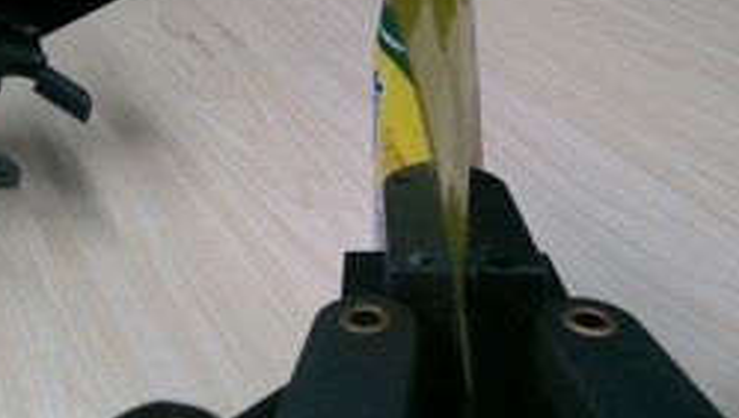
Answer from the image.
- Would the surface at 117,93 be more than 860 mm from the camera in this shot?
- No.
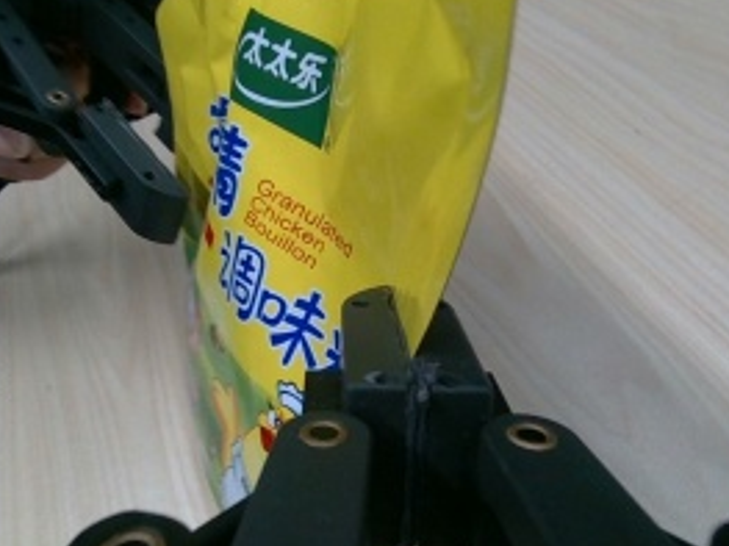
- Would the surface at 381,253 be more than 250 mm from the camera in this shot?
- No.
